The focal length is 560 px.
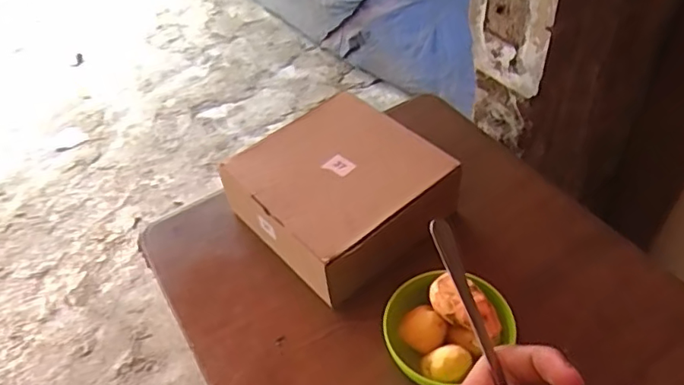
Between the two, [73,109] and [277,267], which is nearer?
[277,267]

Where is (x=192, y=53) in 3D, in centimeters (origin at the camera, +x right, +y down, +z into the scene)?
(-71.8, -66.7, 267.6)

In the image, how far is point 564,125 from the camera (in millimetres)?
1213

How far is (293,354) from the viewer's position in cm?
73.8

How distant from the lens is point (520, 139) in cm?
117.7

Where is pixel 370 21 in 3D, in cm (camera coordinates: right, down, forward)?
(12.0, -71.9, 234.6)

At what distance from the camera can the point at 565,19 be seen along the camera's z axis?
39.38 inches

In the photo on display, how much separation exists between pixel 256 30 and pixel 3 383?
186.6 cm

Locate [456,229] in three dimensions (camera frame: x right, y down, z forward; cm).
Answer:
(18.5, 6.0, 90.1)

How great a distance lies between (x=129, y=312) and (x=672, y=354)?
4.775 feet

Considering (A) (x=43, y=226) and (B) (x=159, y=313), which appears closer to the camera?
(B) (x=159, y=313)

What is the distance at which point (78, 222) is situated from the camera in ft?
6.445

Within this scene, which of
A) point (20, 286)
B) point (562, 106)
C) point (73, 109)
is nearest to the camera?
point (562, 106)

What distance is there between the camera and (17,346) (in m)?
1.661

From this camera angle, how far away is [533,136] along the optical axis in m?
1.200

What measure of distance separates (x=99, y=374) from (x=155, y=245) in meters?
0.902

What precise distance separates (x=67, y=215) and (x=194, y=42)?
1173 mm

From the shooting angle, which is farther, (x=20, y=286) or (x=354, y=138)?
(x=20, y=286)

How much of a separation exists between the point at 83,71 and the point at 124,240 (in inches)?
45.18

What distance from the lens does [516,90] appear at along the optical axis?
44.67 inches

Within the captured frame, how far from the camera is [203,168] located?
6.978 feet

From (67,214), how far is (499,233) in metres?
1.628

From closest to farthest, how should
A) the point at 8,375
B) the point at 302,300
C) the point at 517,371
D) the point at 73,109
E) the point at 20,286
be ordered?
the point at 517,371, the point at 302,300, the point at 8,375, the point at 20,286, the point at 73,109
